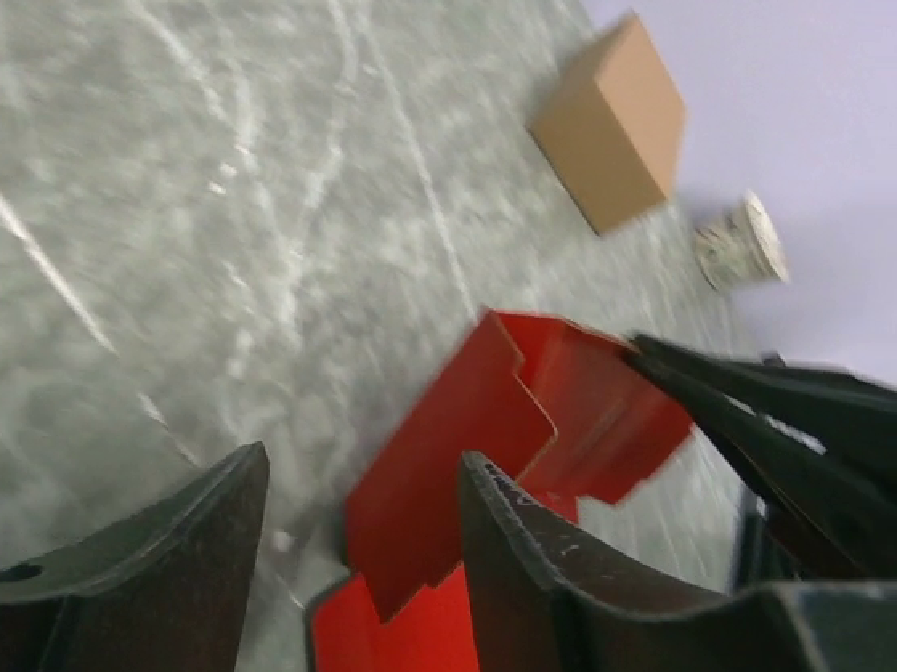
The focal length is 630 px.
**Question:** Must the jaws be moved left so they line up with the brown box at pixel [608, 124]?
**Answer:** no

**Question:** From the tips of the fingers, how far forward along the approach axis is the brown box (inches)? Number only.
**Answer:** 11.5

